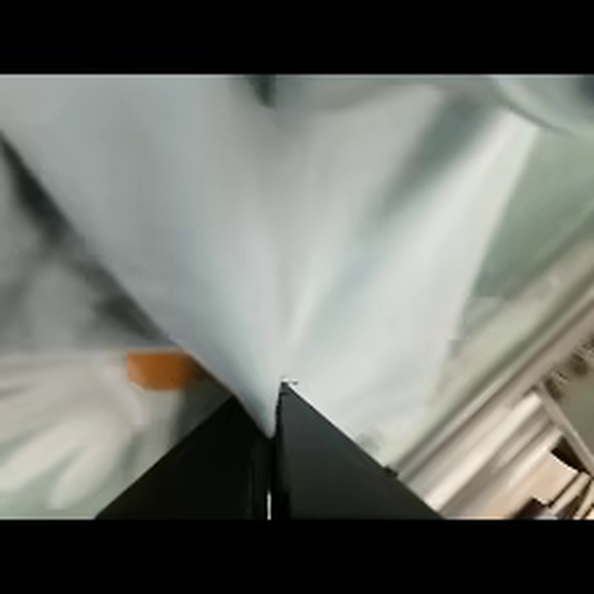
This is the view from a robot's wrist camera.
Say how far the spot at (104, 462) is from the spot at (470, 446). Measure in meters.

Around 0.24 m, point to point.

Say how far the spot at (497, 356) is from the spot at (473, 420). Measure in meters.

Around 0.04 m, point to point.

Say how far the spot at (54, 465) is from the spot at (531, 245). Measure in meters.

Around 0.20 m, point to point.

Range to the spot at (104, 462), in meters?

Around 0.17 m.

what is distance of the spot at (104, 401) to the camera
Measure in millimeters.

Depth: 159 mm.

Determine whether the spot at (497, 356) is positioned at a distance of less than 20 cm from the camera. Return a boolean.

False

